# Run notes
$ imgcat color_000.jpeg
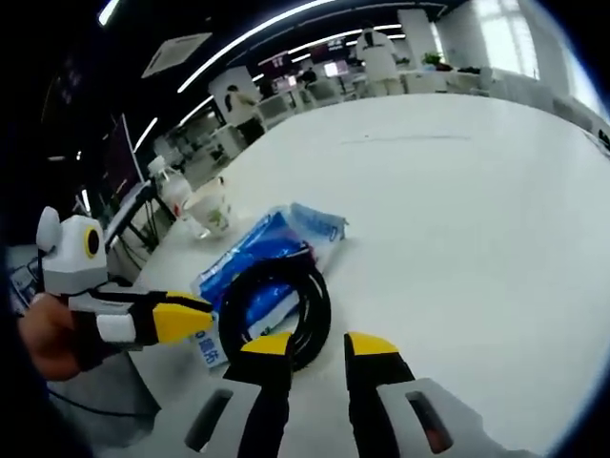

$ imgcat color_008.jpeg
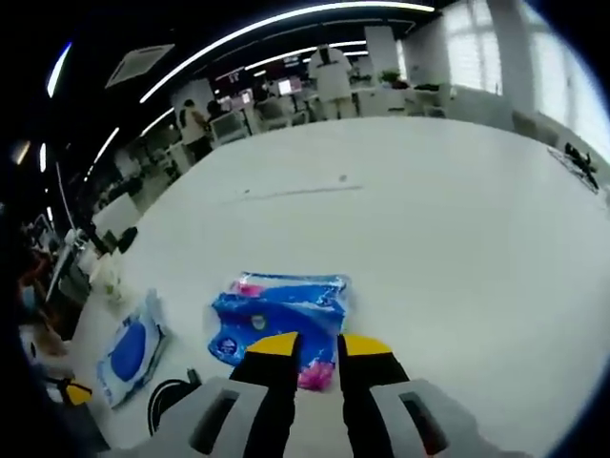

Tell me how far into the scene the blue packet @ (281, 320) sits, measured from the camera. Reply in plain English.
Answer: Estimated at 16.9 cm.
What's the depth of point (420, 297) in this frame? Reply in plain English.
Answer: About 16.9 cm from the camera.
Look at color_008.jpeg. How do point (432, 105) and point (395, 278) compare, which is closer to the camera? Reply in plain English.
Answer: That's point (395, 278).
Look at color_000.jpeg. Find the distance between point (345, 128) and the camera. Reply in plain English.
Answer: About 50.2 cm from the camera.
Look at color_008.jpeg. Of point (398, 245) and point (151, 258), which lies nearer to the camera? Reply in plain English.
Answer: That would be point (398, 245).
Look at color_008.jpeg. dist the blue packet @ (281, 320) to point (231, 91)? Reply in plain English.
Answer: It comes to 359.6 cm.
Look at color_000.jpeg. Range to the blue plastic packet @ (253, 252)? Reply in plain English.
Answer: I'd say 21.5 cm.
